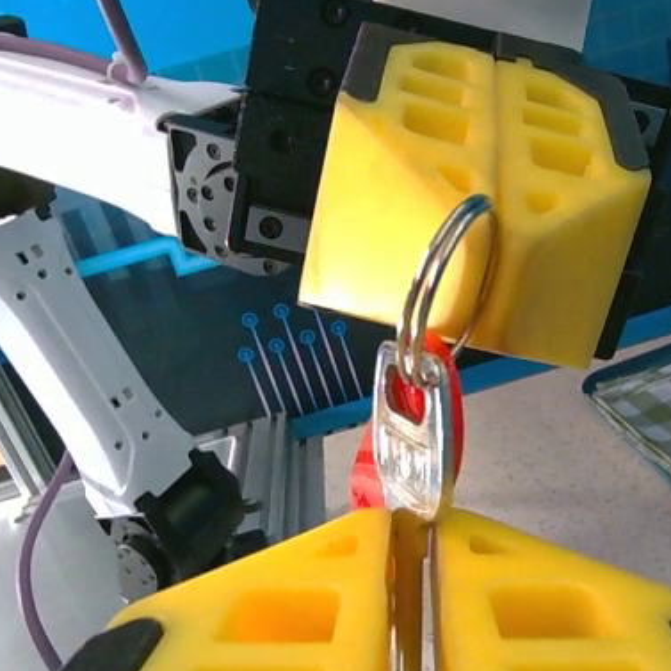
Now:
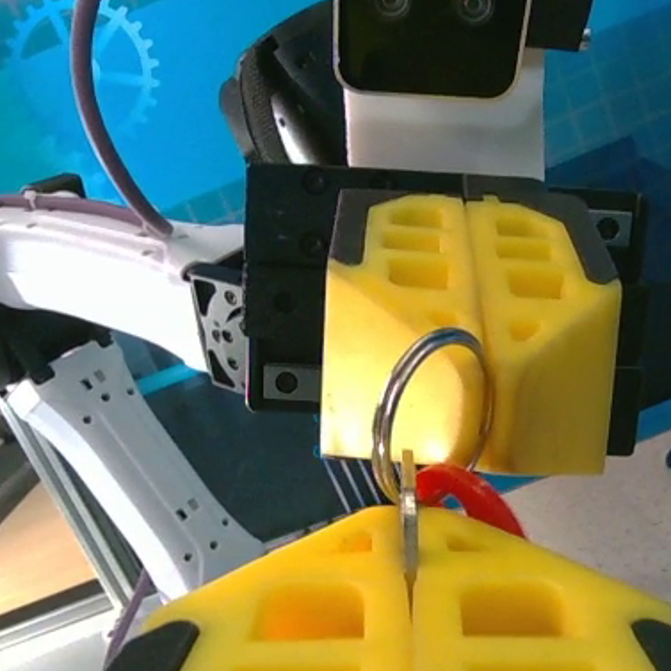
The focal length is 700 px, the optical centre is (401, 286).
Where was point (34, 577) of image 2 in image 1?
out of view
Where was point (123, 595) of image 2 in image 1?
[32, 483]
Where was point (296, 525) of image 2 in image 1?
[217, 424]
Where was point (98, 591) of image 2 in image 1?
[5, 478]
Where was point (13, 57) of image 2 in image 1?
out of view
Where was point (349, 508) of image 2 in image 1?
[270, 413]
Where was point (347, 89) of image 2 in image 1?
moved
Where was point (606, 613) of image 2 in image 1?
on the gripper
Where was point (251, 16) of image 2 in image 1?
out of view
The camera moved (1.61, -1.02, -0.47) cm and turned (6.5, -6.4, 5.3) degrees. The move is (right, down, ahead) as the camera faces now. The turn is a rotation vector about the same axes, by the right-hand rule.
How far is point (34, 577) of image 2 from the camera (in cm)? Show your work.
Same point in image 1: out of view, so can't triangulate
Depth by eye ~ 90.6 cm
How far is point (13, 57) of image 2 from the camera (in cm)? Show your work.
Same point in image 1: out of view, so can't triangulate
Depth by eye ~ 69.3 cm
